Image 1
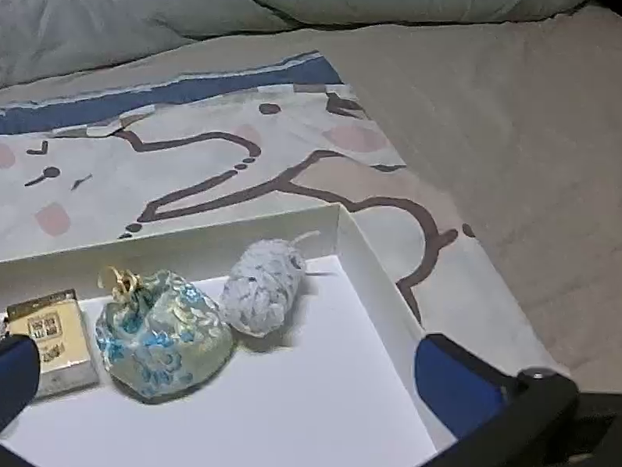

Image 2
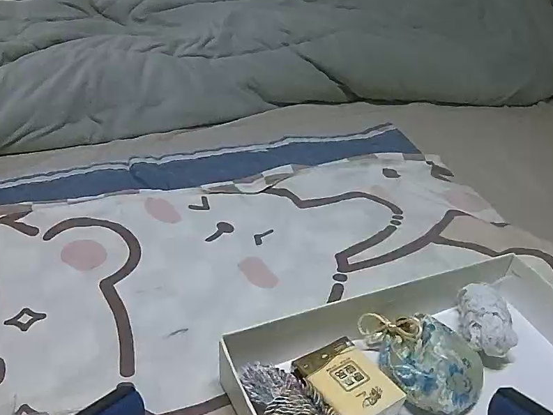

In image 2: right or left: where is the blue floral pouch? right
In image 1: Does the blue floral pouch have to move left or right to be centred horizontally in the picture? right
